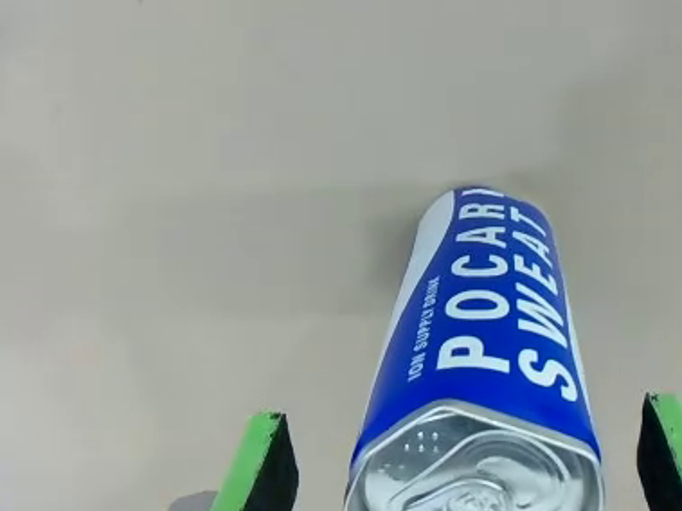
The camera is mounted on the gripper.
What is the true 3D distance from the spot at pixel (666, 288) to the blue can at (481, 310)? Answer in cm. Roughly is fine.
13 cm
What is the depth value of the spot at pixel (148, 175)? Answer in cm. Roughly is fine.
26 cm
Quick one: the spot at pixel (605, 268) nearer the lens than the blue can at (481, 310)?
no
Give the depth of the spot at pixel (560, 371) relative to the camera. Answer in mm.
128 mm
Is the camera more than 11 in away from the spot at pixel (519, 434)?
no
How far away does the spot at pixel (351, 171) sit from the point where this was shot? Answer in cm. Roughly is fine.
24 cm
